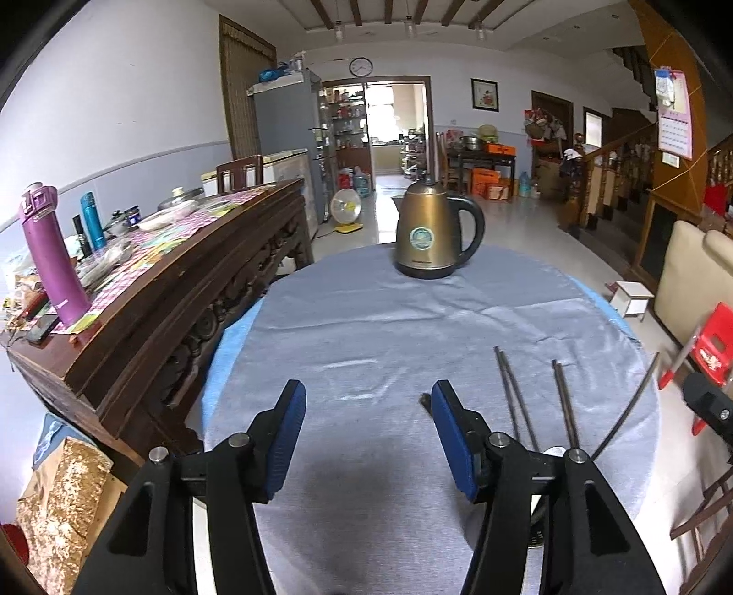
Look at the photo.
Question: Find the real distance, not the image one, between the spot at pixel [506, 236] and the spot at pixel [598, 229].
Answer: 118 cm.

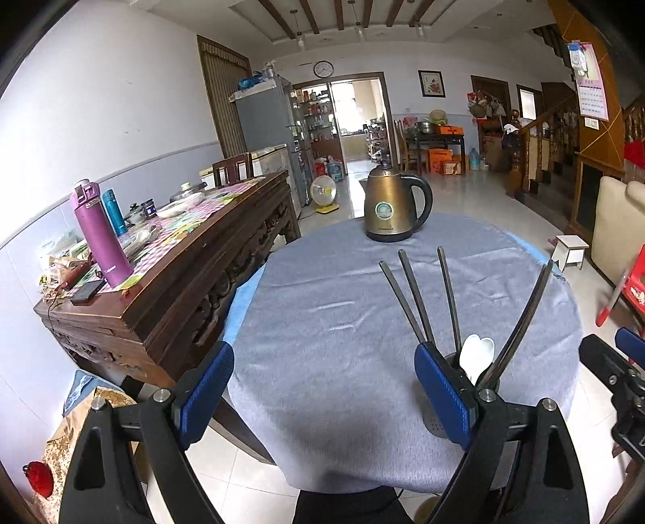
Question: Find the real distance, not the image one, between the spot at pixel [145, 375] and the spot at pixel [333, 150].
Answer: 463 cm.

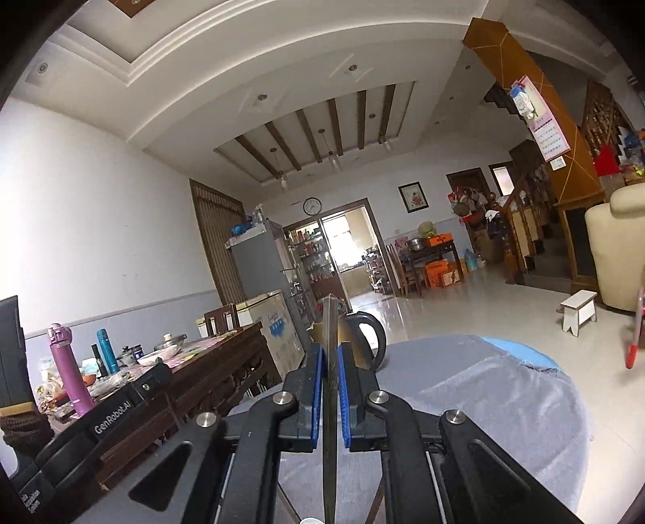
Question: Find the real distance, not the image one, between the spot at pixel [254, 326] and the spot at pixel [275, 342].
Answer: 117 cm.

